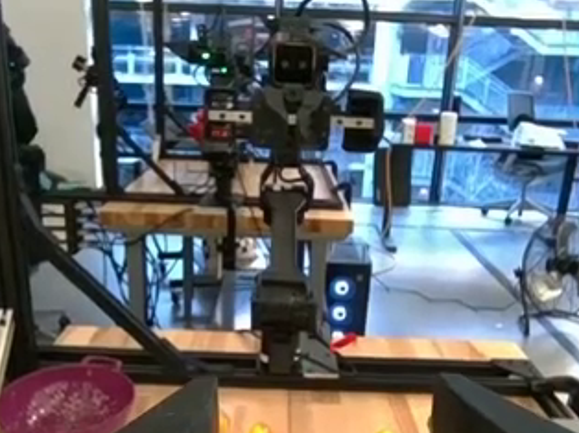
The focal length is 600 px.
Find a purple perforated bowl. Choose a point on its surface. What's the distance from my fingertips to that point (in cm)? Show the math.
Where the fingertips would meet: pixel (342, 409), depth ~ 10.9 cm
Purple perforated bowl: pixel (61, 409), depth ~ 70.2 cm
Ahead = object depth - fingertip depth = 70.2 - 10.9 = 59.3 cm
Right of the fingertips ~ -27.0 cm
Down from the fingertips ~ 10.2 cm
Distance = sqrt(ahead**2 + right**2 + down**2) = sqrt(59.3**2 + (-27.0)**2 + 10.2**2) = 66.0 cm
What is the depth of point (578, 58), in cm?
452.9
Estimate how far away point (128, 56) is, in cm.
390.5
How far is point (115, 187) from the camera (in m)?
1.976
